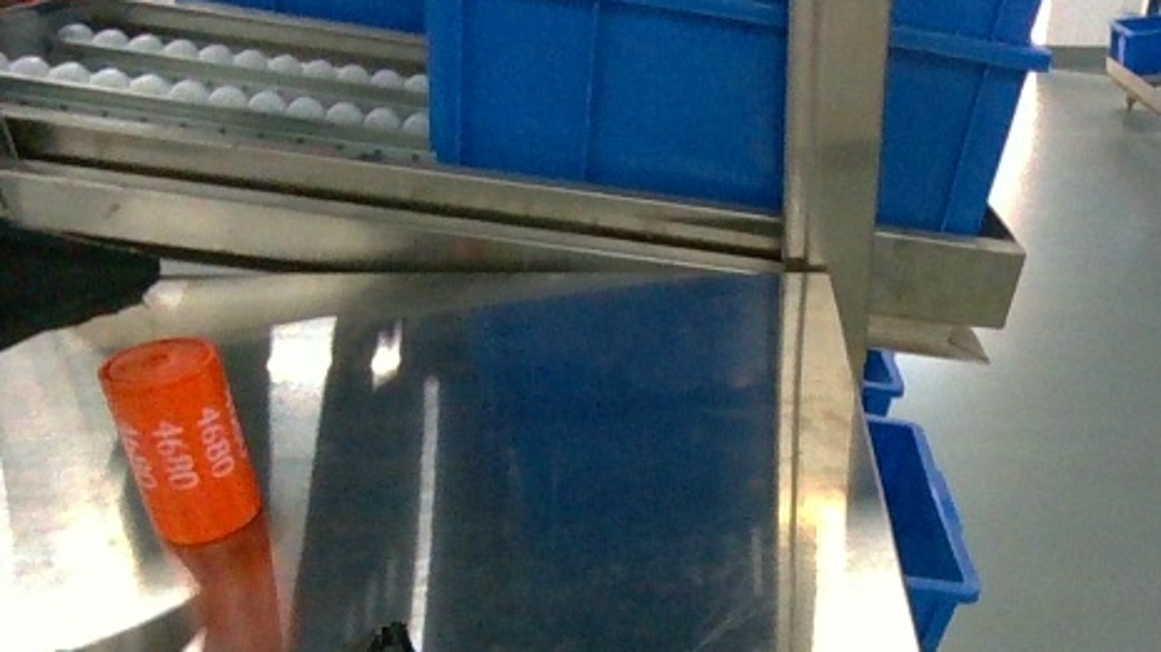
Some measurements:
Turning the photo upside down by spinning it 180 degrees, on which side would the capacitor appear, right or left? right
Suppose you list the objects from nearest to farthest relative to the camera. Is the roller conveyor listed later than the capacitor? yes
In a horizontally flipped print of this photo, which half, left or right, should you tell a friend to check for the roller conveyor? right
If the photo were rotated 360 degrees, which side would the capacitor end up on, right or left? left
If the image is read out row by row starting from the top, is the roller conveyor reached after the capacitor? no
